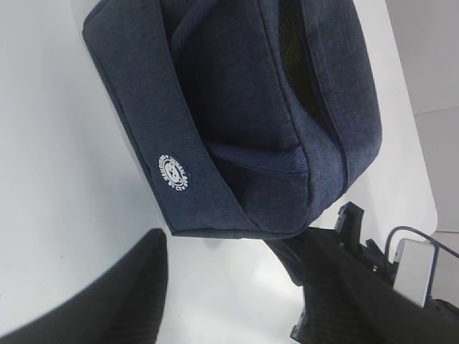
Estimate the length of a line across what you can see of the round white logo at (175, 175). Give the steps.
Actual span: about 3.1 cm
Edge pixels: (159, 157), (186, 188)
Span in the image = sqrt((186 - 159)^2 + (188 - 157)^2) = 41 px
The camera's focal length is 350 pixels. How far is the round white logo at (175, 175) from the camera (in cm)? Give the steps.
Distance from the camera = focal length * actual span / span in the image = 350 * 3.1 / 41 = 26.5 cm
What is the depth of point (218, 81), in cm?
20.9
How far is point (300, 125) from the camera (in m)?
0.184
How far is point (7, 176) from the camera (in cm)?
24.6
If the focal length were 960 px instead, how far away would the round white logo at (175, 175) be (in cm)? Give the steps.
Distance from the camera = focal length * actual span / span in the image = 960 * 3.1 / 41 = 72.6 cm
